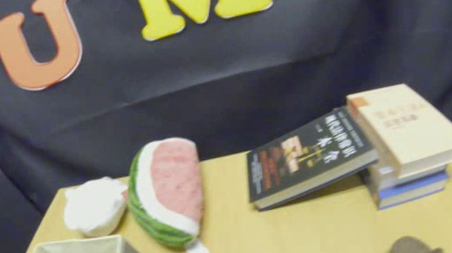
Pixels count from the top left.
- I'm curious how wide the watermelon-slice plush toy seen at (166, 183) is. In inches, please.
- 5.8 in.
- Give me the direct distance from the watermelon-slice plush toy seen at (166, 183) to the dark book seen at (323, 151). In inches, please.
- 12.4 in.
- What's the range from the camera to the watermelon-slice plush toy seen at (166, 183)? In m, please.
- 0.528 m.
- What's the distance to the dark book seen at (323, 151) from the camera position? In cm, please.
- 51.4 cm.
